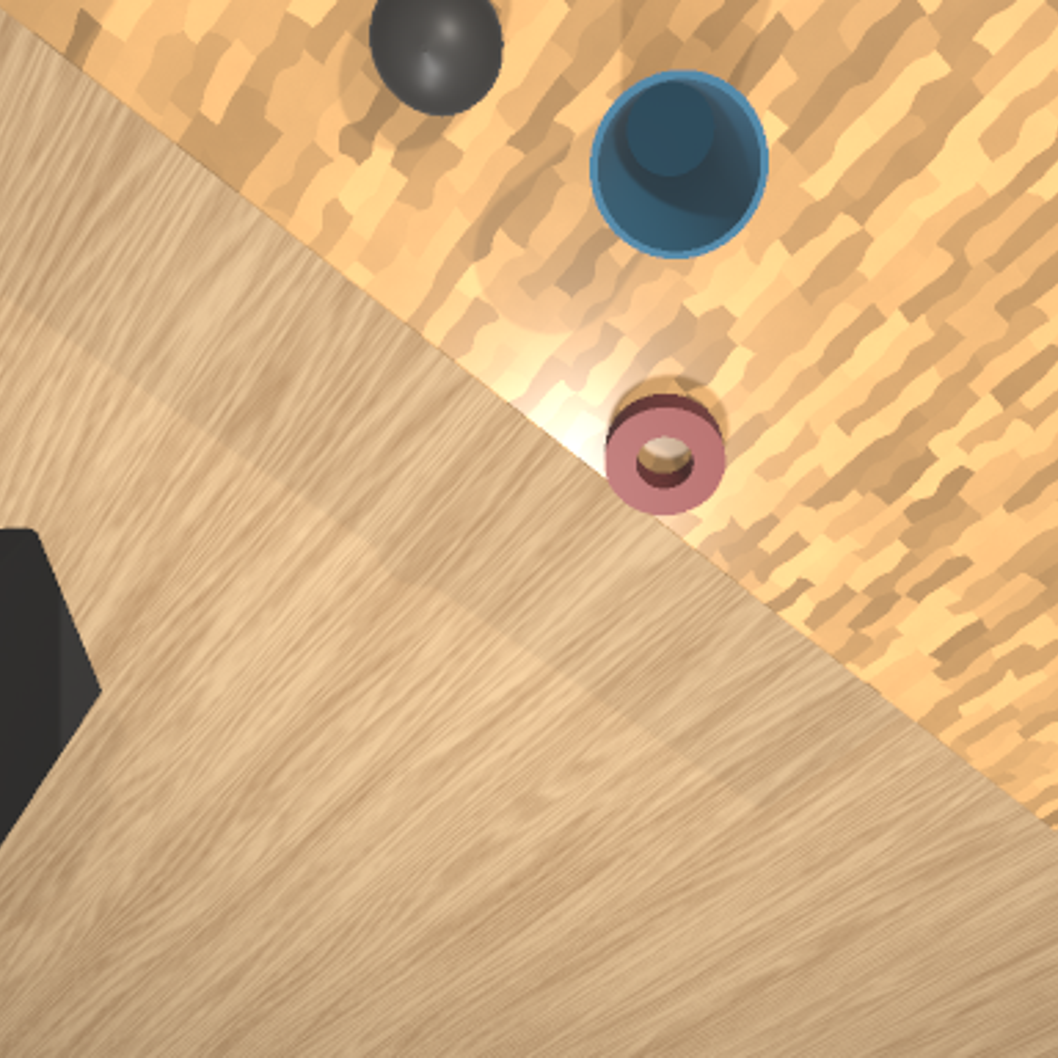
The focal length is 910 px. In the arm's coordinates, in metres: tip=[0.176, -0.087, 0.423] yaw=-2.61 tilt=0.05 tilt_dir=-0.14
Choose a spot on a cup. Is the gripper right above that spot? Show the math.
Cup: at (679, 163)
Going straight down, the gripper lands at: (629, 107)
Offset right in the picture ≈ 0.023 m
Offset up in the picture ≈ -0.028 m
Picture right, in the arm's axes = (cos(yaw), sin(yaw)) = (cos(-2.61), sin(-2.61)) = (-0.862, -0.507)
Picture up, in the arm's axes = (-sin(yaw), cos(yaw)) = (0.507, -0.862)
Move = offset right · picture right + offset up · picture up = 0.023 · (-0.862, -0.507) + (-0.028) · (0.507, -0.862) = (-0.034, 0.012) m
New position = tip + move = (0.176, -0.087) + (-0.034, 0.012) = (0.142, -0.075) m
Distance to move = √((-0.034)² + 0.012²) = 0.036 m
Lined up (within 0.02 m)? 0.036 ≥ 0.02, so no
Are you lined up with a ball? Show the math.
Ball: at (436, 50)
Going straight down, the gripper lands at: (629, 107)
Offset right in the picture ≈ -0.079 m
Offset up in the picture ≈ 0.024 m
Picture right, in the arm's axes = (cos(yaw), sin(yaw)) = (cos(-2.61), sin(-2.61)) = (-0.862, -0.507)
Picture up, in the arm's axes = (-sin(yaw), cos(yaw)) = (0.507, -0.862)
Move = offset right · picture right + offset up · picture up = -0.079 · (-0.862, -0.507) + 0.024 · (0.507, -0.862) = (0.080, 0.019) m
New position = tip + move = (0.176, -0.087) + (0.080, 0.019) = (0.256, -0.068) m
Distance to move = √(0.080² + 0.019²) = 0.082 m
Lined up (within 0.02 m)? 0.082 ≥ 0.02, so no
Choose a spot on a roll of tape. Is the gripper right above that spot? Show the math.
Roll of tape: at (670, 486)
Going straight down, the gripper lands at: (629, 107)
Offset right in the picture ≈ 0.025 m
Offset up in the picture ≈ -0.196 m
Picture right, in the arm's axes = (cos(yaw), sin(yaw)) = (cos(-2.61), sin(-2.61)) = (-0.862, -0.507)
Picture up, in the arm's axes = (-sin(yaw), cos(yaw)) = (0.507, -0.862)
Move = offset right · picture right + offset up · picture up = 0.025 · (-0.862, -0.507) + (-0.196) · (0.507, -0.862) = (-0.121, 0.156) m
New position = tip + move = (0.176, -0.087) + (-0.121, 0.156) = (0.055, 0.069) m
Distance to move = √((-0.121)² + 0.156²) = 0.197 m
Lined up (within 0.02 m)? 0.197 ≥ 0.02, so no
